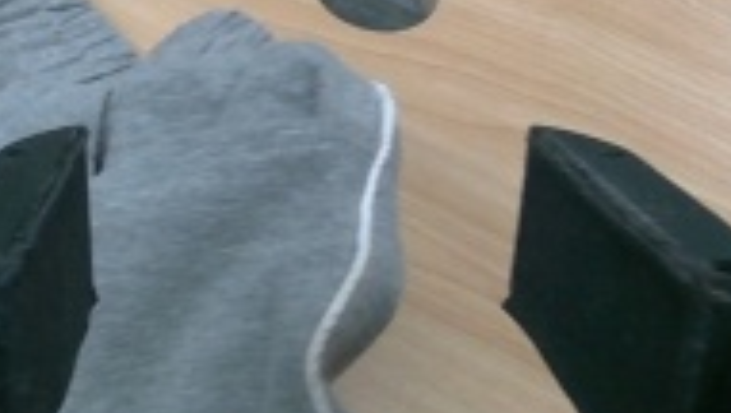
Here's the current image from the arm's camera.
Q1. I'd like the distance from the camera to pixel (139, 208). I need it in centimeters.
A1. 17.5 cm.

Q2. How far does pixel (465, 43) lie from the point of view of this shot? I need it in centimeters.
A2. 31.7 cm.

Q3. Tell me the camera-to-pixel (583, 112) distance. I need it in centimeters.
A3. 31.0 cm.

